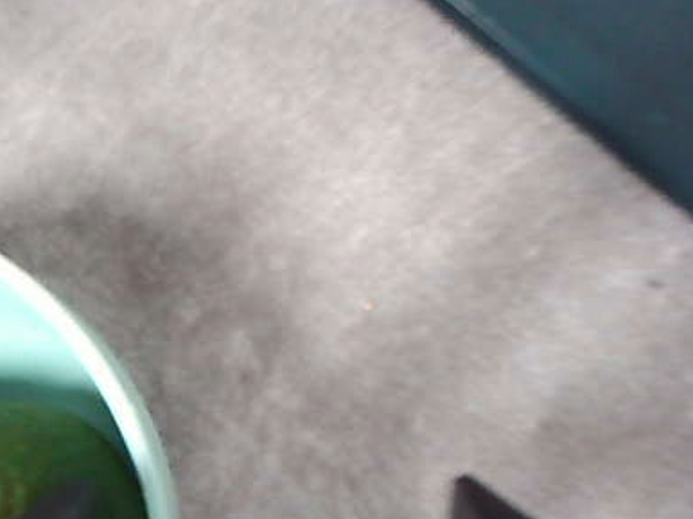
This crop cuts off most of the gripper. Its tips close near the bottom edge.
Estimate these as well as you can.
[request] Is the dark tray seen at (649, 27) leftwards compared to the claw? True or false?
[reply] False
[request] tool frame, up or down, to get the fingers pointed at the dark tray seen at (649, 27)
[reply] Move the gripper up.
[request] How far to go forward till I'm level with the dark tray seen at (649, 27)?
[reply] It's 0.064 m.
